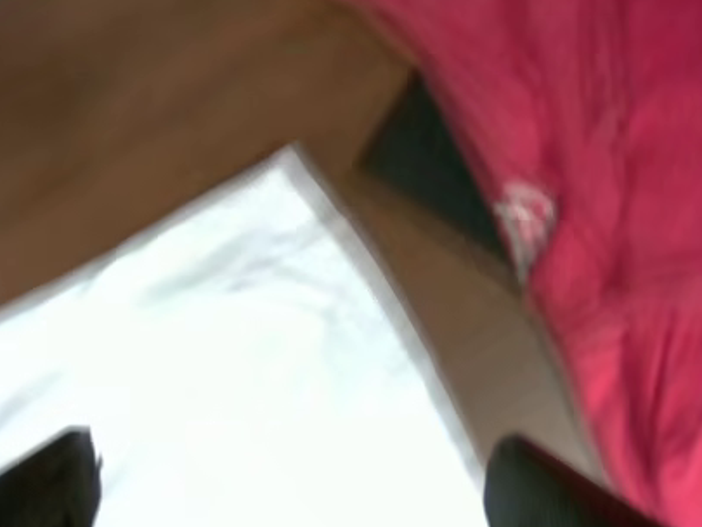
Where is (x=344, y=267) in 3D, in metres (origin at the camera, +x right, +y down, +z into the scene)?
(-0.004, 0.002, 0.283)

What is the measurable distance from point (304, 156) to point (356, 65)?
53 millimetres

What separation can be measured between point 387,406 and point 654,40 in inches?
8.34

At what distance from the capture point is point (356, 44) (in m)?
0.283

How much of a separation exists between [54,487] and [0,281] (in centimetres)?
25.3

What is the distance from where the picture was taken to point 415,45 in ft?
0.916

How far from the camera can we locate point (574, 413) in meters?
0.286

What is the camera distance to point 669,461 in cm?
27.3

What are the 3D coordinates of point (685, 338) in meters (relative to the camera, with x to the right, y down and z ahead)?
(0.152, 0.034, 0.274)

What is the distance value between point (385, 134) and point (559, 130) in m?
0.080

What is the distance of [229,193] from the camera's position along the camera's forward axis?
282 mm

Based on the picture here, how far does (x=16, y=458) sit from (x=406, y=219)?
239 mm

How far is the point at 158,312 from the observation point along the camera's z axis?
28.1 cm

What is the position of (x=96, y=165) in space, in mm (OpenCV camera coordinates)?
(-134, -51, 281)

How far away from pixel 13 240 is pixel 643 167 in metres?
0.315

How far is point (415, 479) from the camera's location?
285 mm

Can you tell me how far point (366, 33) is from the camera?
0.929ft

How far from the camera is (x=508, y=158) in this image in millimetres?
275
